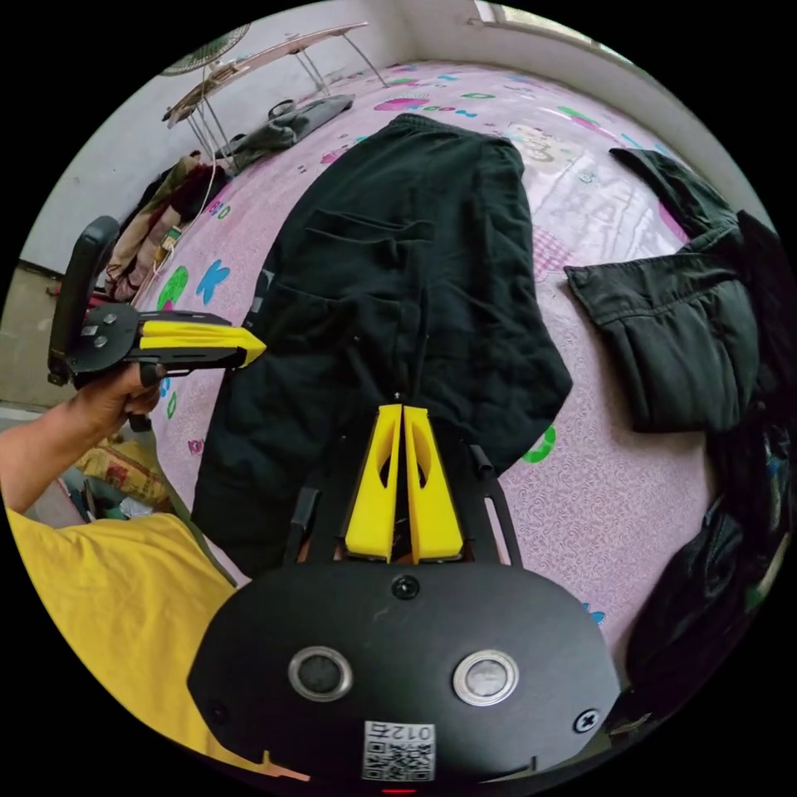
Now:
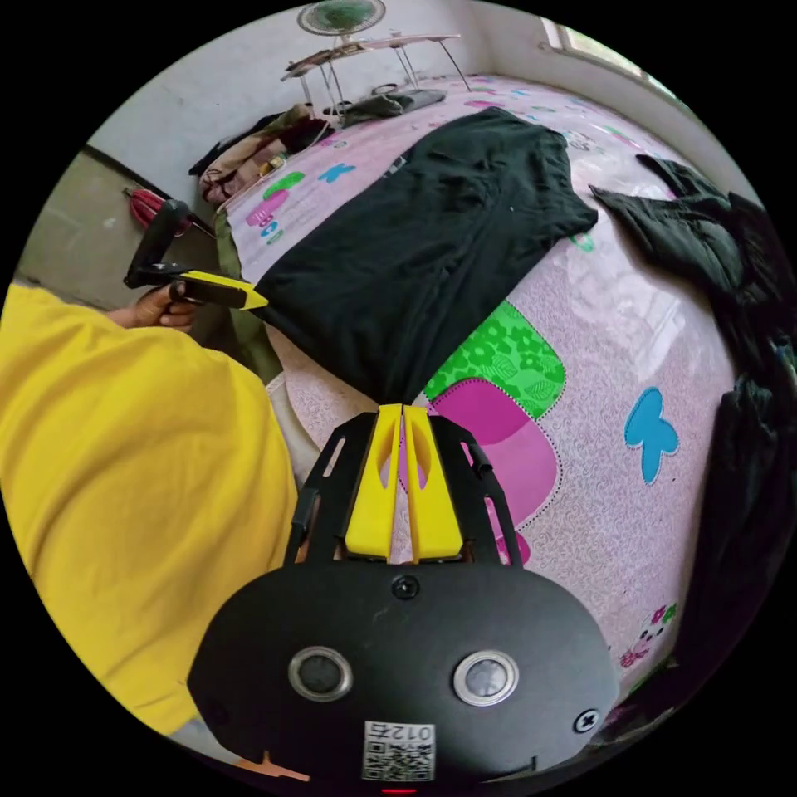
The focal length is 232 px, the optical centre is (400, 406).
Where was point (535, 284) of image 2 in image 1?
hidden
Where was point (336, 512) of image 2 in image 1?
on the gripper
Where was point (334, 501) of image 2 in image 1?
on the gripper
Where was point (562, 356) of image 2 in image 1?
hidden
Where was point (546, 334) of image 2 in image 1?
hidden
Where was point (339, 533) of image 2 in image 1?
on the gripper
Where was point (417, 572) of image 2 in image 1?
on the gripper
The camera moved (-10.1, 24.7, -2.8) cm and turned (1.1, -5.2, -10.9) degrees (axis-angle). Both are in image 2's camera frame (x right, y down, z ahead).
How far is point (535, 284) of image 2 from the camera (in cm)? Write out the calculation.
In image 1: hidden, so can't triangulate
Depth ≈ 19.5 cm
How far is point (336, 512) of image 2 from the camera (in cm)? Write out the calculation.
In image 1: it moves with the camera, so can't triangulate
Depth ≈ 6.7 cm
